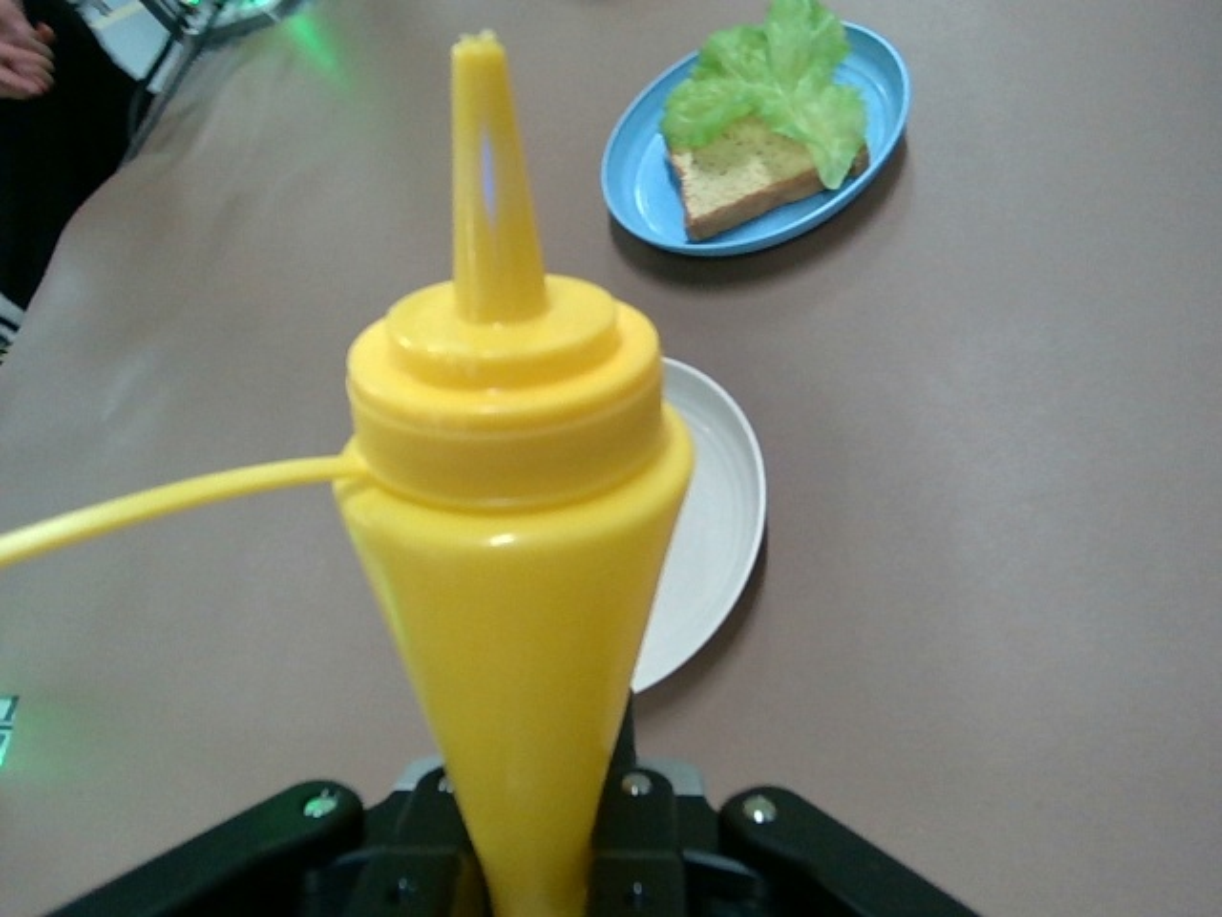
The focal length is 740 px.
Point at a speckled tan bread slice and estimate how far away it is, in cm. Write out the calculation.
Location: (753, 170)
Opposite edges: (682, 197), (803, 146)
Size in the image = √((803 − 682)² + (197 − 146)²) = 131 px
Real size ≈ 7.9 cm
Depth = focal length × real size / size in the image = 740 × 7.9 / 131 = 44.6 cm
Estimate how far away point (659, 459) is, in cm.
8.6
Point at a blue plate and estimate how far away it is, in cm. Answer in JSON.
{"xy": [638, 182], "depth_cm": 50.8}
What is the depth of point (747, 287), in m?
0.444
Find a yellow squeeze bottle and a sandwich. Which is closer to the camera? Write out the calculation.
Yellow squeeze bottle: at (520, 444), depth ≈ 7.5 cm
Sandwich: at (760, 125), depth ≈ 46.9 cm
Comparison: 7.5 < 46.9
Closer: yellow squeeze bottle
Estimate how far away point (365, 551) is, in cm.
8.4
